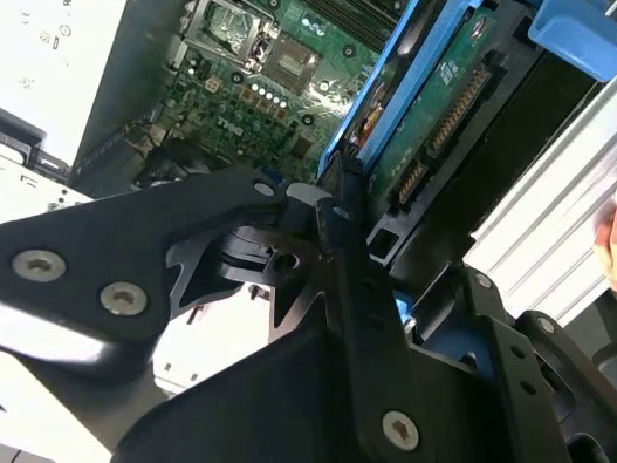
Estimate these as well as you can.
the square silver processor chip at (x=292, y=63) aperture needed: 4.1cm
